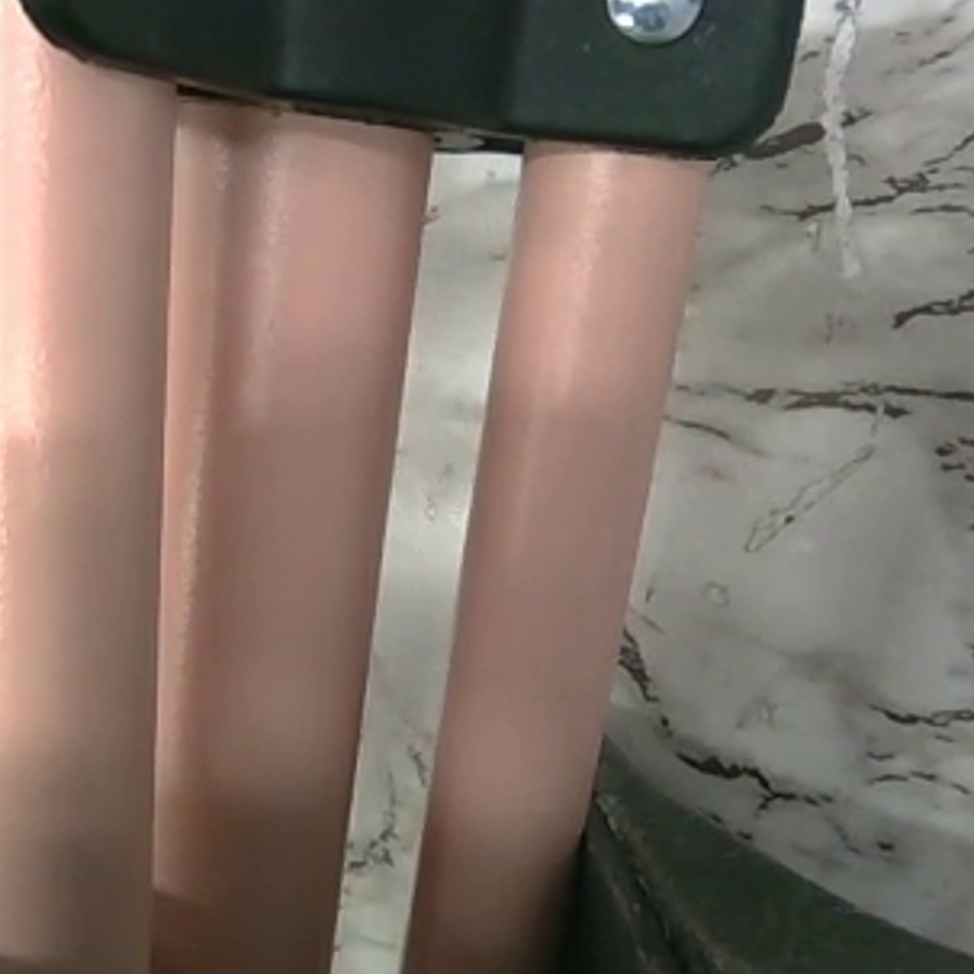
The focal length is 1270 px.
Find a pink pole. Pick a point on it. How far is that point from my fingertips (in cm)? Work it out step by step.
Where the fingertips would meet: at (330, 728), depth ≈ 14.9 cm
Pink pole: at (609, 223), depth ≈ 8.2 cm
Ahead = object depth − fingertip depth = 8.2 − 14.9 = -6.7 cm
Right of the fingertips ≈ 2.1 cm
Down from the fingertips ≈ -4.2 cm
Distance = √(ahead² + right² + down²) = √((-6.7)² + 2.1² + (-4.2)²) = 8.2 cm
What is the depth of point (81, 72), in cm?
6.7
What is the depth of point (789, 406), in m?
0.13
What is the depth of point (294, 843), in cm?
9.4
